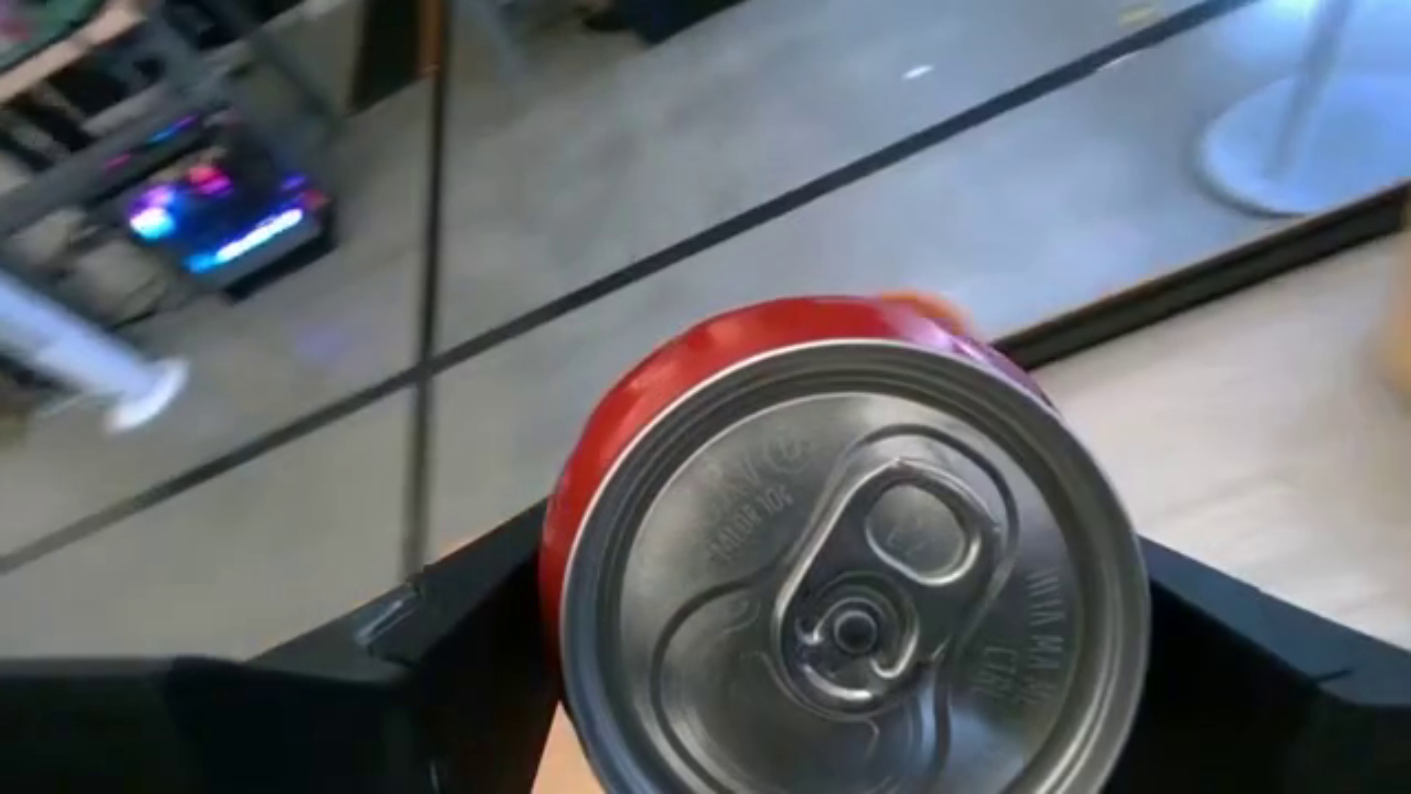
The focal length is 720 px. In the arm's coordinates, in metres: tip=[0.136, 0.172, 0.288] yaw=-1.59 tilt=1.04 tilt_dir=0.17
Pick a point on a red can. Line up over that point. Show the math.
Red can: at (849, 578)
Spot straight below the gripper: (777, 528)
Error right in the picture ~ 0.013 m
Error up in the picture ~ -0.021 m
Picture right, in the arm's axes = (cos(yaw), sin(yaw)) = (cos(-1.59), sin(-1.59)) = (-0.019, -1.000)
Picture up, in the arm's axes = (-sin(yaw), cos(yaw)) = (1.000, -0.019)
Move = error right * picture right + error up * picture up = 0.013 * (-0.019, -1.000) + (-0.021) * (1.000, -0.019) = (-0.021, -0.013) m
Goal = tip + move = (0.136, 0.172) + (-0.021, -0.013) = (0.115, 0.159) m
Length of the move = sqrt((-0.021)**2 + (-0.013)**2) = 0.025 m
Lined up already (within 0.02 m)? 0.025 >= 0.02, so no
